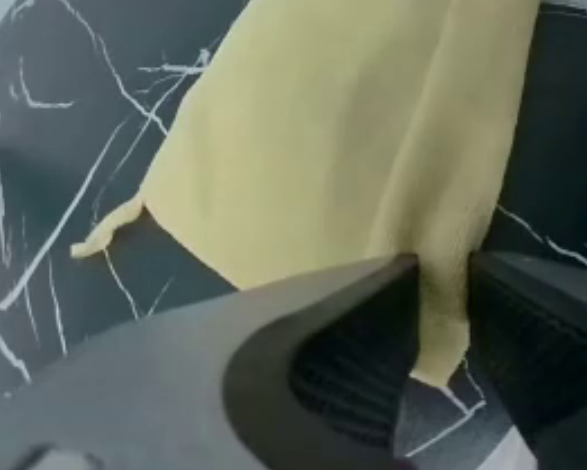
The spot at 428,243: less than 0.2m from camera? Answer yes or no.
yes
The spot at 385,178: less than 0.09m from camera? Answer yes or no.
no
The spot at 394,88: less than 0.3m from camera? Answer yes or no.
yes
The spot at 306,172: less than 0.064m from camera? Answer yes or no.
no
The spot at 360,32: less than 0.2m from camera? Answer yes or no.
yes
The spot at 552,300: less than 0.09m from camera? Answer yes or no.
yes
